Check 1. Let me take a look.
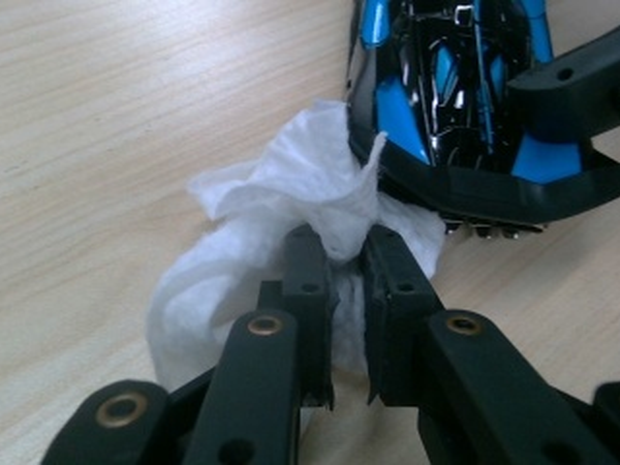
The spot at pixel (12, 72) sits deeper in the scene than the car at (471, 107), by 0.032 m.
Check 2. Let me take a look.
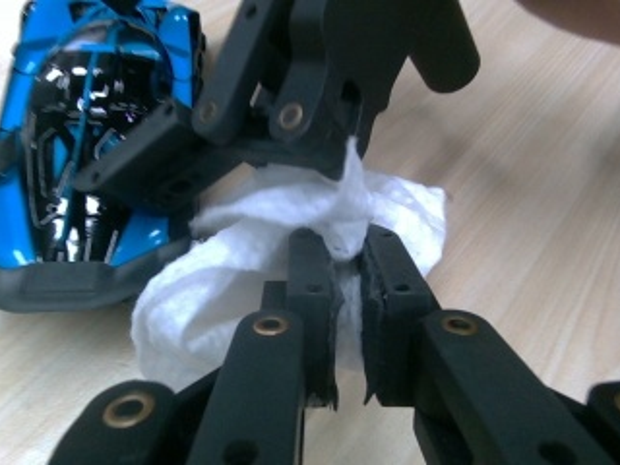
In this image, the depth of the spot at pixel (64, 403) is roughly 0.121 m.
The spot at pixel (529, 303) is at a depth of 0.160 m.
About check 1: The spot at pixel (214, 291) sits 0.091 m from the camera.
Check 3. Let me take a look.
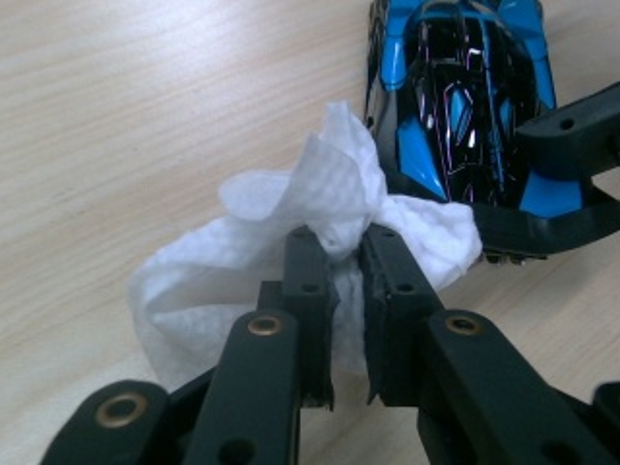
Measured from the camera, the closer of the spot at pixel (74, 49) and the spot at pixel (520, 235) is the spot at pixel (520, 235).
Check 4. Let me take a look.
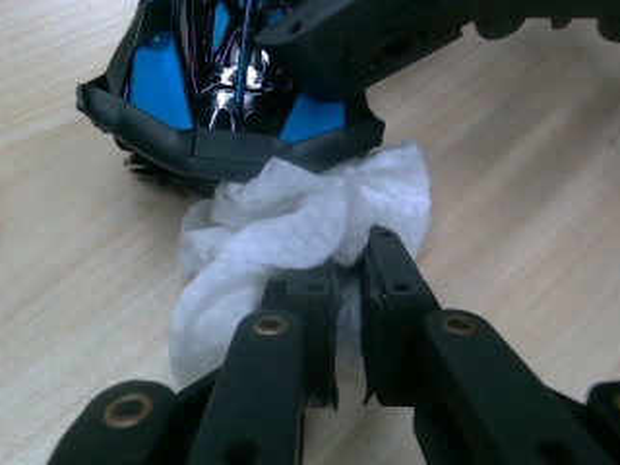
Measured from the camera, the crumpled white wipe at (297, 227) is 0.079 m away.
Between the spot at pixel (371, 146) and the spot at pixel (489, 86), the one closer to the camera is the spot at pixel (371, 146).
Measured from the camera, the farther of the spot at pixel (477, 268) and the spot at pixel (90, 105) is the spot at pixel (477, 268).
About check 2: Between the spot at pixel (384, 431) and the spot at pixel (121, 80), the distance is 0.141 m.
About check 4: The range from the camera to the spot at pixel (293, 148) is 0.089 m.
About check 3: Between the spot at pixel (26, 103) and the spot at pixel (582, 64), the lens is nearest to the spot at pixel (26, 103).
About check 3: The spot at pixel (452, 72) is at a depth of 0.133 m.
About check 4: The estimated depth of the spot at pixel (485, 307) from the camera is 0.120 m.
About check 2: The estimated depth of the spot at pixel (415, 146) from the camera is 0.188 m.
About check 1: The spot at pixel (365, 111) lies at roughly 0.101 m from the camera.
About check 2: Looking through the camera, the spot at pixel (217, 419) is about 0.051 m away.
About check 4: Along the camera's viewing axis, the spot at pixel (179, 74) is 0.105 m out.
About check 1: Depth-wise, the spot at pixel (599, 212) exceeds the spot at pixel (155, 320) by 0.041 m.
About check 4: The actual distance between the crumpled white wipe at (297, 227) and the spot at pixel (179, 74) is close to 0.056 m.
